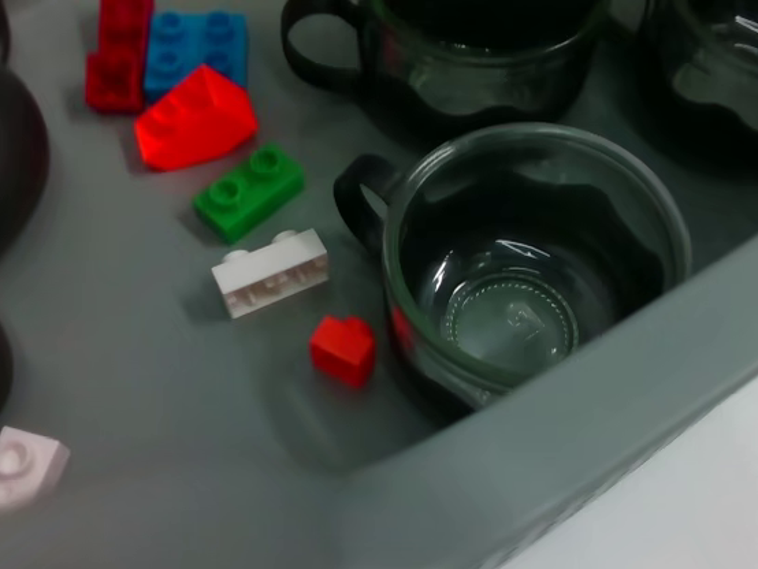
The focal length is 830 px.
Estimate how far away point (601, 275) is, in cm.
23.8
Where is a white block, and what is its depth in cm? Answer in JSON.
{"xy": [271, 271], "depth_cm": 23.8}
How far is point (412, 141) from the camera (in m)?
0.274
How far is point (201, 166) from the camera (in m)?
0.268
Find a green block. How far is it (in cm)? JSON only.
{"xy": [249, 192], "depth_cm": 25.4}
